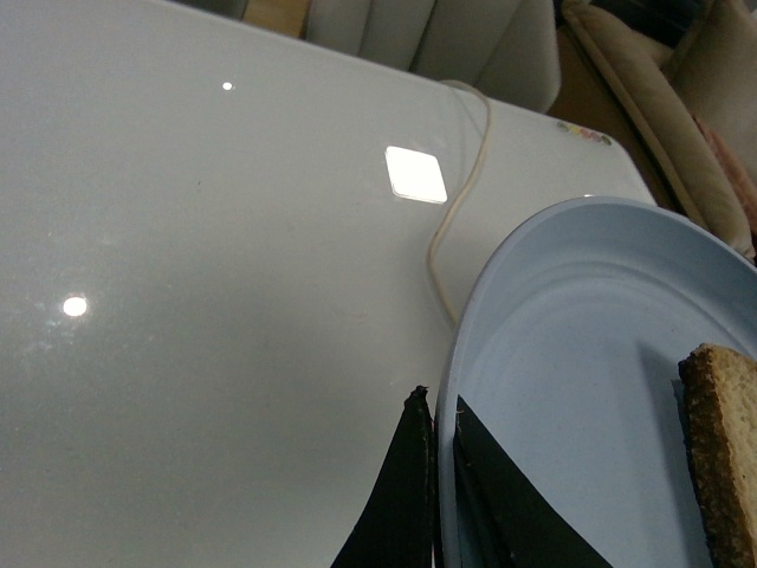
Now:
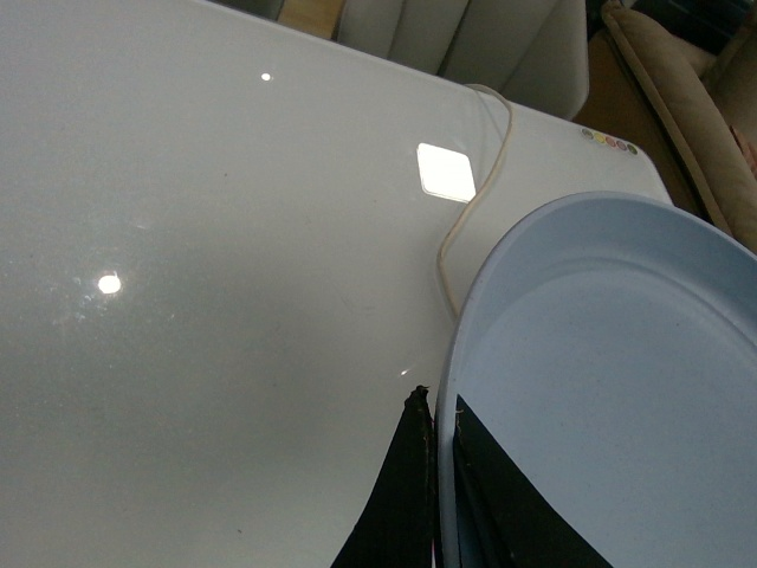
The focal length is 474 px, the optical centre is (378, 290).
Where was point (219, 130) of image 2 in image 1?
[188, 136]
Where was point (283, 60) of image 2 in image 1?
[251, 61]
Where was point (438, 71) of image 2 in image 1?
[409, 68]
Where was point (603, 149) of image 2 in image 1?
[579, 141]
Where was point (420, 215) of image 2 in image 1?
[405, 216]
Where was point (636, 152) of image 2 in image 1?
[611, 142]
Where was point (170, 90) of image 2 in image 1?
[133, 95]
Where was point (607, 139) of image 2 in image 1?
[582, 131]
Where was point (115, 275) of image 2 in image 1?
[83, 297]
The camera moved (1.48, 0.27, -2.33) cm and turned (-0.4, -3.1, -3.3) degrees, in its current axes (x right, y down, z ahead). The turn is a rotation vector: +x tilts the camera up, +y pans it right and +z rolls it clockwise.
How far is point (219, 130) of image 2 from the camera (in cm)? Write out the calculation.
In image 1: (188, 136)
Lens distortion: small
Corrected for the turn = (188, 136) rotated by (0.4, 3.1, 3.3) degrees = (226, 126)
Shift in x = 226 − 219 = 7 px, too small to triangulate
Depth by eye ≈ 48.3 cm
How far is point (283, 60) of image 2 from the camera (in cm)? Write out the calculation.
In image 1: (251, 61)
Lens distortion: small
Corrected for the turn = (251, 61) rotated by (0.4, 3.1, 3.3) degrees = (291, 54)
Shift in x = 291 − 283 = 8 px, too small to triangulate
Depth by eye ≈ 58.0 cm
